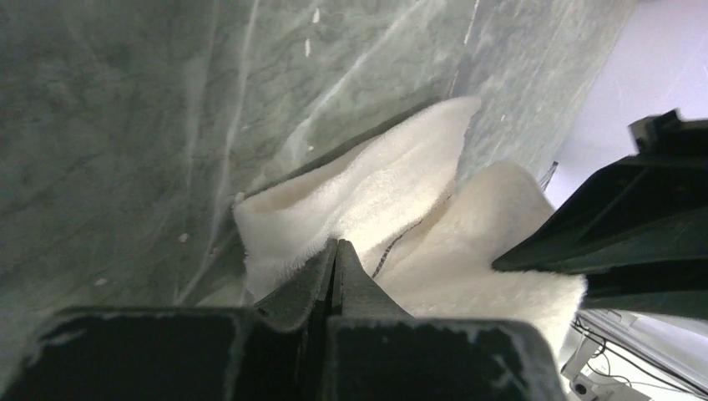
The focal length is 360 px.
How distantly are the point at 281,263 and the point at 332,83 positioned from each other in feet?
0.22

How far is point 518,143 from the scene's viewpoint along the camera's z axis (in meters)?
0.39

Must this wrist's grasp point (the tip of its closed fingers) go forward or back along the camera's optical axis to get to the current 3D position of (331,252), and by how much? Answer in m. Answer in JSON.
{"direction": "back", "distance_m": 0.026}

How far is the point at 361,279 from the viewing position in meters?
0.10

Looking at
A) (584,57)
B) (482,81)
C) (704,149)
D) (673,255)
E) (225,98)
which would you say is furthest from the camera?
(584,57)

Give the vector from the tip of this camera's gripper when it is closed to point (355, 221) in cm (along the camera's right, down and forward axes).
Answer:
(0.7, -0.9, 0.8)

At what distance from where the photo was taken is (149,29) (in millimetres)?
74

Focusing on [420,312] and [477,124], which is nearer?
[420,312]

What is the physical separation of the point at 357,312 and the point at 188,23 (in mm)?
73

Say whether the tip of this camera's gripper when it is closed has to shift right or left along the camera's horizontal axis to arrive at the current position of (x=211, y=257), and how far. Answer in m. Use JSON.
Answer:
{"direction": "left", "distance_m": 0.041}

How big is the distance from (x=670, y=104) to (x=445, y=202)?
67.0cm

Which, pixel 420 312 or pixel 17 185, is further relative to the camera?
pixel 420 312

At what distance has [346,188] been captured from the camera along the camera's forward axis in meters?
0.14

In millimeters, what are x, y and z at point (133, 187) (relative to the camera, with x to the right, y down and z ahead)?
(-53, -4, 87)

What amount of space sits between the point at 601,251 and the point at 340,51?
12.6 cm

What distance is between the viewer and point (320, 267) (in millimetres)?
107

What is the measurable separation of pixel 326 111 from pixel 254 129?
0.03m

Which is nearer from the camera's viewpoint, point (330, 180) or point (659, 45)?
point (330, 180)

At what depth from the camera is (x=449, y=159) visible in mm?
202

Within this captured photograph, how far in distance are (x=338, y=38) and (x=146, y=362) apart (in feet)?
0.35

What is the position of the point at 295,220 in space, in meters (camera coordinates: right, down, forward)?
(-0.020, 0.006, 0.127)

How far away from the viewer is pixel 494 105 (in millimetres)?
267

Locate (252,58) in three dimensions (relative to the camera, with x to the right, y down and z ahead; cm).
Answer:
(-2.7, -3.8, 9.5)

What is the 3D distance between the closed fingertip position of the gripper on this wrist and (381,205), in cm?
3.1

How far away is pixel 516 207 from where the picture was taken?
188 mm

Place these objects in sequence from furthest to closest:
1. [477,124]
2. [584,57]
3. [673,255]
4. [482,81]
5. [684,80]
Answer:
[684,80], [584,57], [477,124], [482,81], [673,255]

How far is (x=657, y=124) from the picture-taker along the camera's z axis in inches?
6.28
